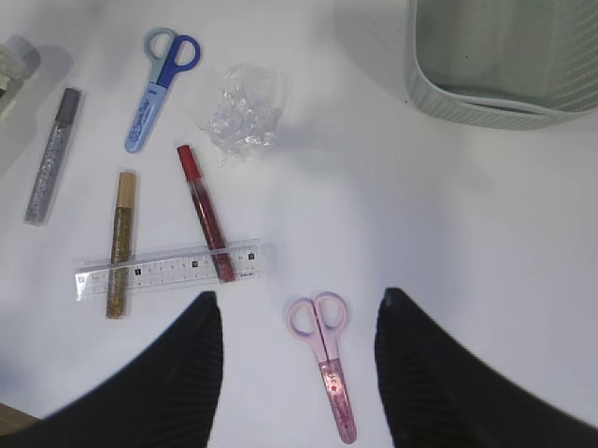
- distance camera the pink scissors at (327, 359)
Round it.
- 39 centimeters from the camera.
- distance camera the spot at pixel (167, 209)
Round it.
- 42 centimeters from the camera.
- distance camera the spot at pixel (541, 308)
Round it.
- 39 centimeters from the camera.
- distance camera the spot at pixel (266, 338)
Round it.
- 40 centimeters from the camera.
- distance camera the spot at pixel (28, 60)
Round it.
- 45 centimeters from the camera.
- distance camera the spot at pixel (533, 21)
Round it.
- 42 centimeters from the camera.
